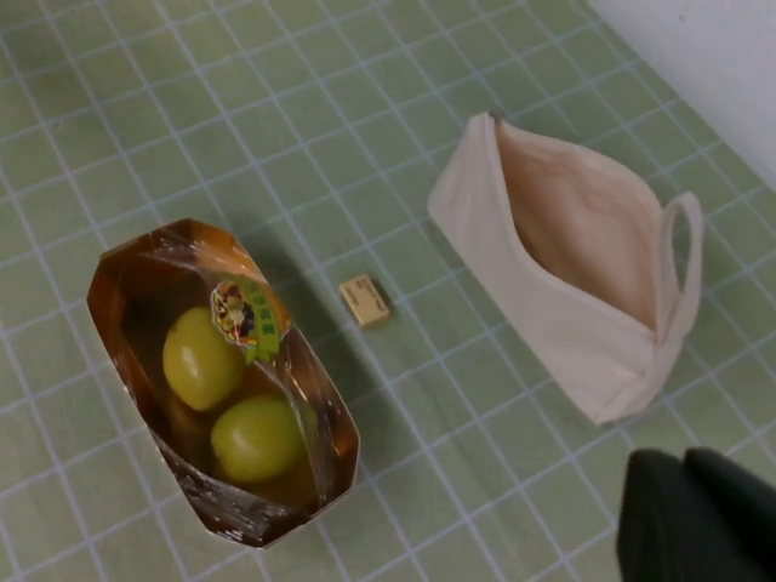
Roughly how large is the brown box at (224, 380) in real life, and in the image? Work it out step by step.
True size ~ 20.2 cm
Endpoints: (142, 237), (306, 521)
Size in pixels = sqrt((306 - 142)**2 + (521 - 237)**2) = 328 px
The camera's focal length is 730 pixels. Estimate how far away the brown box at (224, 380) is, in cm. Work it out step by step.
Distance = focal length * true size / size in pixels = 730 * 20.2 / 328 = 45.0 cm
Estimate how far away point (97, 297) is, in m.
0.448
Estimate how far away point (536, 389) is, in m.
0.500
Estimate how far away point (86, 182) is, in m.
0.528
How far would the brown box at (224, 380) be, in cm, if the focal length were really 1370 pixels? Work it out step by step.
Distance = focal length * true size / size in pixels = 1370 * 20.2 / 328 = 84.4 cm
